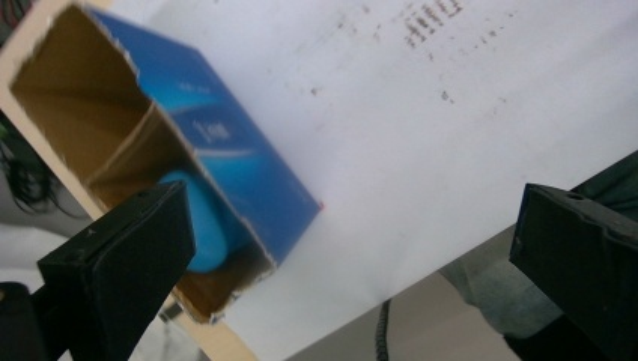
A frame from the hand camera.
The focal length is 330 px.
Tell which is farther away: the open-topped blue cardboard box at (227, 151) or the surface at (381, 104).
The surface at (381, 104)
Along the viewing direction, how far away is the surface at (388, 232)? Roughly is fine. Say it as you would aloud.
Three hundred ninety millimetres
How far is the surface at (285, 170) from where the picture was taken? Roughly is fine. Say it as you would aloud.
Three hundred seventy-nine millimetres
